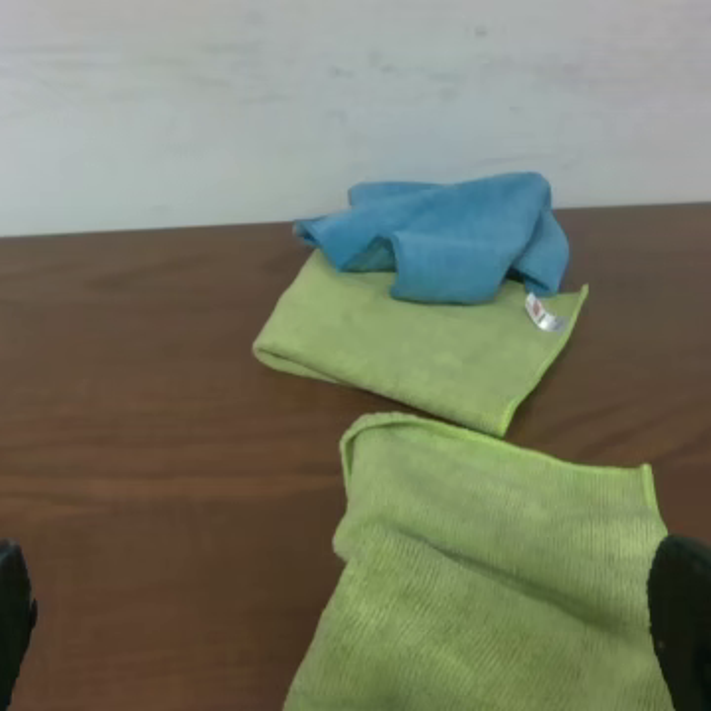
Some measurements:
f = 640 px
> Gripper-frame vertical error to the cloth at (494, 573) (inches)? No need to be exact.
The up/down offset of the cloth at (494, 573) from the tool axis, in the end effector's frame, is 5 in down.
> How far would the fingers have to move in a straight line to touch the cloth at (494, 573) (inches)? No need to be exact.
Distance from the claw tips to the cloth at (494, 573) is estimated at 7 in.
